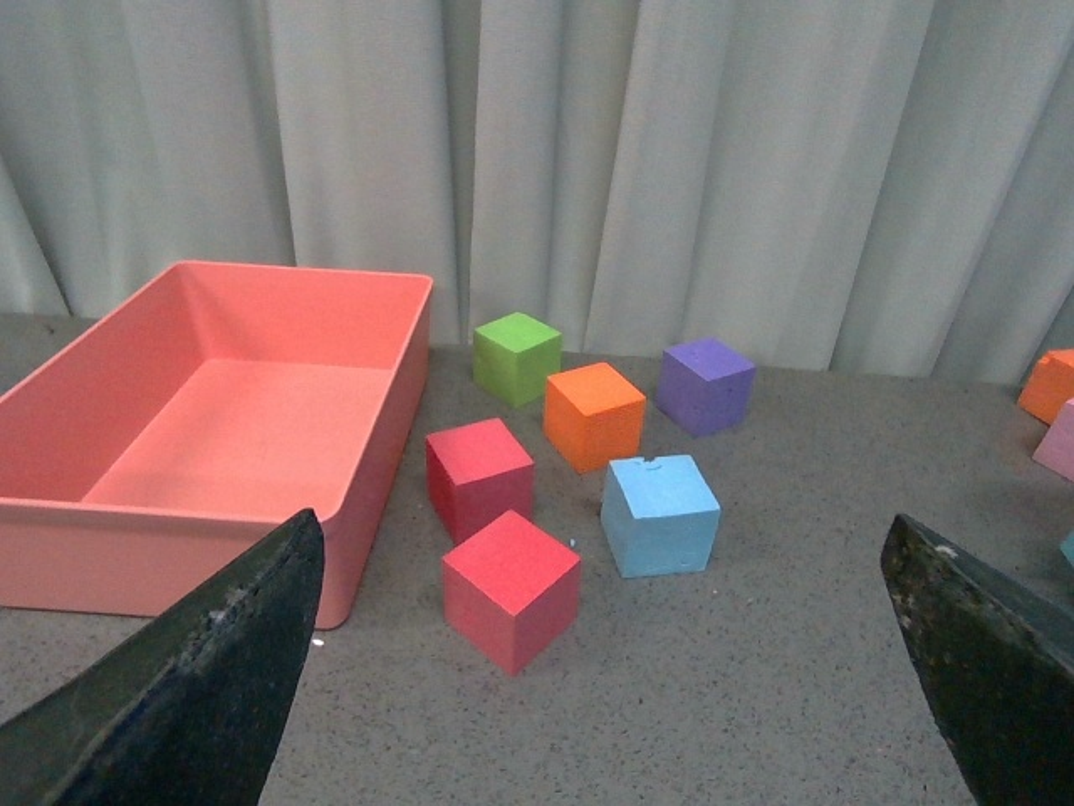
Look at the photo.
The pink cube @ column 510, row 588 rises 60 mm from the tabletop.
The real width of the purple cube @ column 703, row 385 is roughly 81 mm.
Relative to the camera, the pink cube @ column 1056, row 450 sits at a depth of 591 mm.
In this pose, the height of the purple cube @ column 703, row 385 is 64 mm.
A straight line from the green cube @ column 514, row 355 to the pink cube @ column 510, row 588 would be 276 mm long.
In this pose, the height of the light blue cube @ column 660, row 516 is 60 mm.
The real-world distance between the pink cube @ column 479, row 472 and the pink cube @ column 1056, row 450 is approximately 520 mm.
